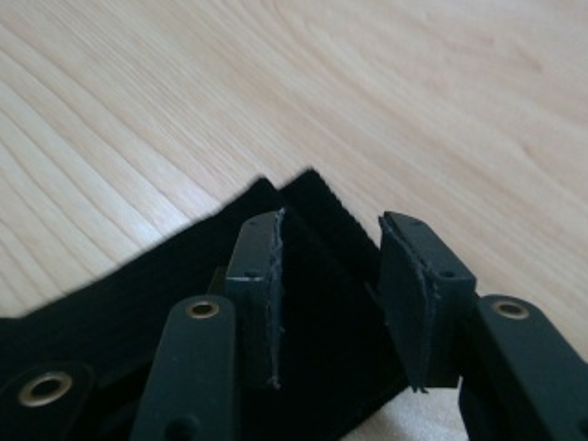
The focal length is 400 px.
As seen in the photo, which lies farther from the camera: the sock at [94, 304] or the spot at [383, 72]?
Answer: the spot at [383, 72]
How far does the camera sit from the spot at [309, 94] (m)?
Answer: 0.170 meters
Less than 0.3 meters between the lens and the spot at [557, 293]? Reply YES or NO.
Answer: YES
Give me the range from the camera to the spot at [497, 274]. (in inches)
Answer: 5.1 inches
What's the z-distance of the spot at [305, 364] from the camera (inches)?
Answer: 3.7 inches
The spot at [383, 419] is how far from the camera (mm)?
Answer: 103 millimeters
